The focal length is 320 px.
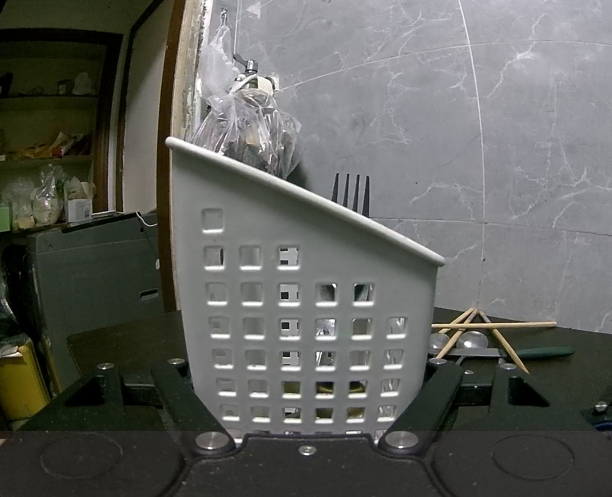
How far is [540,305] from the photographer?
0.391 metres

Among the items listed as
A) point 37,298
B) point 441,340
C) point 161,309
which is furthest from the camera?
point 161,309

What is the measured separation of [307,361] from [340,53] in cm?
65.1

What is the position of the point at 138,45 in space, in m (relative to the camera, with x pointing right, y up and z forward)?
(-0.918, 1.133, 1.360)

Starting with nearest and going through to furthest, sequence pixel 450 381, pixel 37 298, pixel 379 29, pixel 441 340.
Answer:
pixel 450 381, pixel 441 340, pixel 379 29, pixel 37 298

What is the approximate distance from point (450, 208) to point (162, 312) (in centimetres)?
101.2

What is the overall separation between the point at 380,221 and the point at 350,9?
1.492 ft

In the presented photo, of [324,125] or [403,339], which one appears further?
[324,125]

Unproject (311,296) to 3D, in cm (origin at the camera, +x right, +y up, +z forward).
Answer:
(0.1, -1.2, 8.4)

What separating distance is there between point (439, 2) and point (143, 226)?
1.064 metres

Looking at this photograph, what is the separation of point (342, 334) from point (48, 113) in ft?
6.715

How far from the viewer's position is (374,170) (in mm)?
563

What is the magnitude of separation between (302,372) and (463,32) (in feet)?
1.891

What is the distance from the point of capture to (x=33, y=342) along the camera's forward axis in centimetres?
103.5

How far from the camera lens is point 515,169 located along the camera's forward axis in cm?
40.2

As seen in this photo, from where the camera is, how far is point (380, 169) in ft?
1.818

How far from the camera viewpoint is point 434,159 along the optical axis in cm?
48.7

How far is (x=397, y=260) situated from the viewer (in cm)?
8.3

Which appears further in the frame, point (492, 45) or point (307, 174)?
point (307, 174)

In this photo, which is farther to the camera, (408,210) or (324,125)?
(324,125)

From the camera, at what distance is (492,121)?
1.355 feet

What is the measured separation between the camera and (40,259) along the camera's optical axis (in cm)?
73.3

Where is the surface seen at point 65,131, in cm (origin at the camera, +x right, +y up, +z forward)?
(-135.6, 68.6, 137.8)
